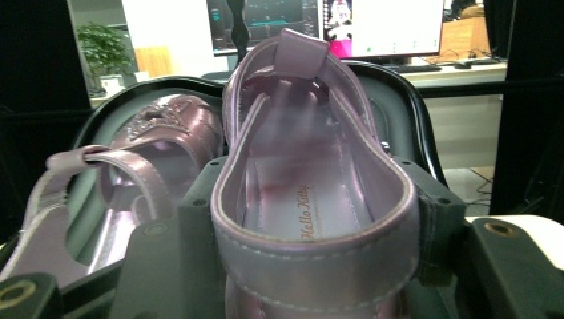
Point (539, 265) has a depth from the camera of 2.2 in.
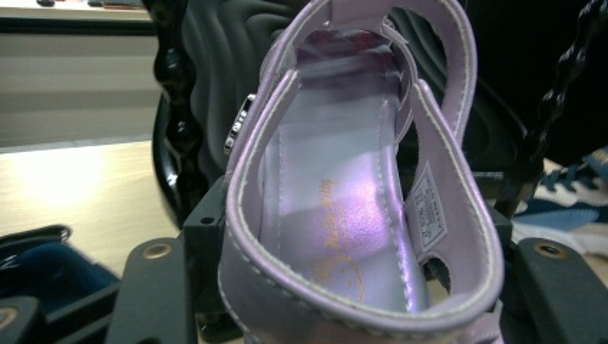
Point (521, 119) has a depth from the camera of 9.7 in.
